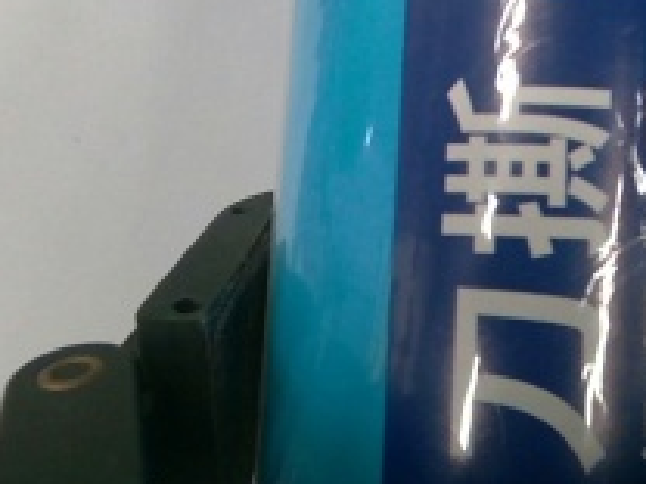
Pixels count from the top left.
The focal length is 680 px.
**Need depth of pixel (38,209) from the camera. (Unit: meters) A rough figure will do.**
It's about 0.16 meters away.

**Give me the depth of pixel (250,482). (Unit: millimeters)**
The depth is 85 millimeters.

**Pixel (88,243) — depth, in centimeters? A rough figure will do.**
Roughly 16 centimeters from the viewpoint.

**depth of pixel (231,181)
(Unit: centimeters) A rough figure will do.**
The camera is 15 centimeters from pixel (231,181).

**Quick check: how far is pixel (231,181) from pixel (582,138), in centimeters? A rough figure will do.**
The distance is about 10 centimeters.

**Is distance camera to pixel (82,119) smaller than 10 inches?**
yes

